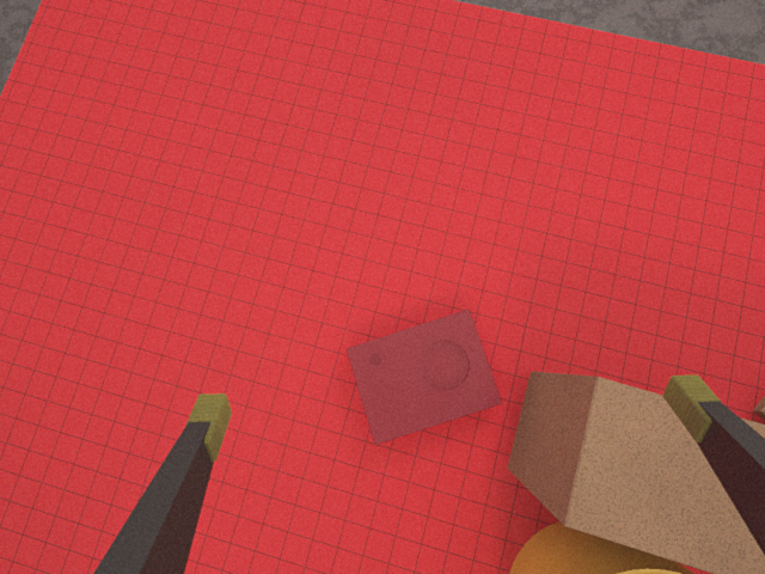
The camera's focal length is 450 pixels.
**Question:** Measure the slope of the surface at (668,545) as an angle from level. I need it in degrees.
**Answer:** around 0°

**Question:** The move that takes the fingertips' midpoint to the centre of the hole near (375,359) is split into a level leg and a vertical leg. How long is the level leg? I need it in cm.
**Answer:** around 3.1 centimeters

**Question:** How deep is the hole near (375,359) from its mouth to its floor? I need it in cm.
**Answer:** around 0.3 centimeters

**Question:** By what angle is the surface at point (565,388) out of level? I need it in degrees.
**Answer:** around 90°

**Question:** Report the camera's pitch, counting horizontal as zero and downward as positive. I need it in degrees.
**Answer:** around 80°

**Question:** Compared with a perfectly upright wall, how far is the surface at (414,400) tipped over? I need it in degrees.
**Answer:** around 90°

